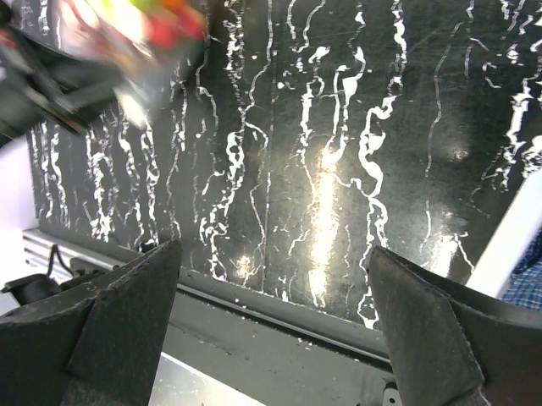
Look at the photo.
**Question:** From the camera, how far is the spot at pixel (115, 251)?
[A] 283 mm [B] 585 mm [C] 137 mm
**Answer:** [B]

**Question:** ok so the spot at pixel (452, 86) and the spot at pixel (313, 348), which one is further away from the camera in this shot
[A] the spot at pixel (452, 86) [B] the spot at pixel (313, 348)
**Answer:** [B]

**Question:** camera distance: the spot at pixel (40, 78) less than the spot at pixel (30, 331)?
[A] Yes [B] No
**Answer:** [B]

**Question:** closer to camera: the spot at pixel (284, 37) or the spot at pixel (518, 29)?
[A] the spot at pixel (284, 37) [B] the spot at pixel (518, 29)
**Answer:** [B]

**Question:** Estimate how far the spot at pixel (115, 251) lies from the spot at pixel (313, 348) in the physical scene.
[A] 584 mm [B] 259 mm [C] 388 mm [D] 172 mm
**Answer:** [C]

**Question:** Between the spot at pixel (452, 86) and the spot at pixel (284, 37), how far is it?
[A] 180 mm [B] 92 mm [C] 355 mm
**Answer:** [A]

